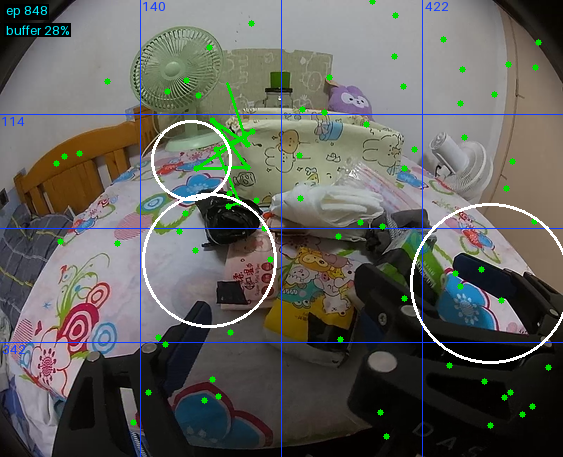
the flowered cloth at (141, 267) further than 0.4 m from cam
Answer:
No.
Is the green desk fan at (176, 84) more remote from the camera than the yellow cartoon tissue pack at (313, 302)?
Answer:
Yes.
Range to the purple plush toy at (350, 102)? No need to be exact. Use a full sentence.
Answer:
From the lens, the purple plush toy at (350, 102) is about 0.50 m away.
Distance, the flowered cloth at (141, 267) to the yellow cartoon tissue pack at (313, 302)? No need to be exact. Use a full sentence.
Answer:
The flowered cloth at (141, 267) and the yellow cartoon tissue pack at (313, 302) are 0.15 m apart.
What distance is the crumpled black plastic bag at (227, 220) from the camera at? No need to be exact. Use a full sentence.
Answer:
The crumpled black plastic bag at (227, 220) appears at a camera distance of 0.14 m.
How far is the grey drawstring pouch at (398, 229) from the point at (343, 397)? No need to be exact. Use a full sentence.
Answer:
The distance from the grey drawstring pouch at (398, 229) to the point at (343, 397) is 0.13 m.
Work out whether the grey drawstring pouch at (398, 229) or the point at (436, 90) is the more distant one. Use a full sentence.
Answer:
Between the grey drawstring pouch at (398, 229) and the point at (436, 90), the greater distance from the camera belongs to the point at (436, 90).
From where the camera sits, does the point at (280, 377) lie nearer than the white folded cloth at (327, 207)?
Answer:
Yes.
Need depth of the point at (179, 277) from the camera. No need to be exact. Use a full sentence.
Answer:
Relative to the camera, the point at (179, 277) sits at a depth of 0.16 m.
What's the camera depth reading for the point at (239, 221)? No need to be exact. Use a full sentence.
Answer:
The point at (239, 221) is at a depth of 0.14 m.
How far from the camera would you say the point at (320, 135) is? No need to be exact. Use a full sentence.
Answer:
Relative to the camera, the point at (320, 135) sits at a depth of 0.19 m.
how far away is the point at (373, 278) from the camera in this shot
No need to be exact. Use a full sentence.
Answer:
From where the picture was taken, the point at (373, 278) is about 0.09 m away.
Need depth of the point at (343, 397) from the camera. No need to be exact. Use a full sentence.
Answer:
From the lens, the point at (343, 397) is about 0.10 m away.
